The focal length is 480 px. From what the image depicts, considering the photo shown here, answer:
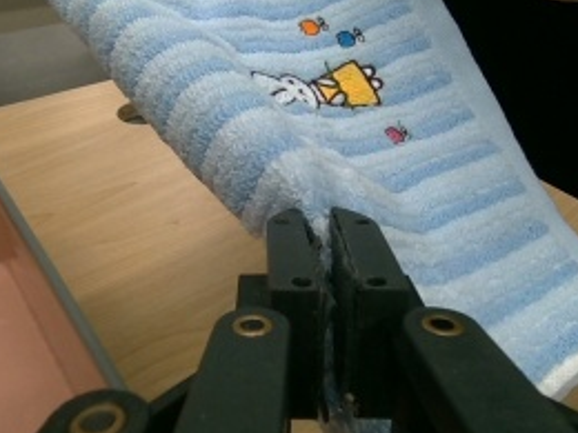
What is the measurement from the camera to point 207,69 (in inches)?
5.55

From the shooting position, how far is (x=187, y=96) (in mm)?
135

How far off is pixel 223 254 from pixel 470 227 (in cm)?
21.2

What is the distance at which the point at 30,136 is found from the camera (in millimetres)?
438

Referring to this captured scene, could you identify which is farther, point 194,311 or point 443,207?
point 194,311

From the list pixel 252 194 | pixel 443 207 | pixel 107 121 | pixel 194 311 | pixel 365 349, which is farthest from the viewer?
pixel 107 121

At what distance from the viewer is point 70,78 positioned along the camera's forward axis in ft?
5.623

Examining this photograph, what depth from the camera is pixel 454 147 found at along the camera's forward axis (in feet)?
0.594

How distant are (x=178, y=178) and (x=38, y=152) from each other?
13.1 centimetres

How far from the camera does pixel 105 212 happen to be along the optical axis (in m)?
0.371

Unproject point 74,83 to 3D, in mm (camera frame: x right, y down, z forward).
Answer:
(-768, -477, 1690)

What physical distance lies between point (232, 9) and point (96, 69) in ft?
5.928

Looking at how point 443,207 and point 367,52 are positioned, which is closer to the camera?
point 443,207

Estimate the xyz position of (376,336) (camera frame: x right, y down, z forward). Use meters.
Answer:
(0.014, 0.020, 0.079)

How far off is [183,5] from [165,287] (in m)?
0.194

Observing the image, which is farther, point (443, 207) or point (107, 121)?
point (107, 121)

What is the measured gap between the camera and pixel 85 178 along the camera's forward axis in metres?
0.398

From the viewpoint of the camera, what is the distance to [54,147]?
16.85 inches

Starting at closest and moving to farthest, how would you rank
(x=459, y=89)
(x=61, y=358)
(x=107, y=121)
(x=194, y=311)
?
(x=459, y=89) < (x=61, y=358) < (x=194, y=311) < (x=107, y=121)

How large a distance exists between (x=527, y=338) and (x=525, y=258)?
1.18 inches

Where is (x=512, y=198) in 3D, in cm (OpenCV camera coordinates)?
(8.0, -0.6, 17.7)

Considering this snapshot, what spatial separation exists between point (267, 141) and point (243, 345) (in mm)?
71

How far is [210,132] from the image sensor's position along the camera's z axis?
0.427 feet
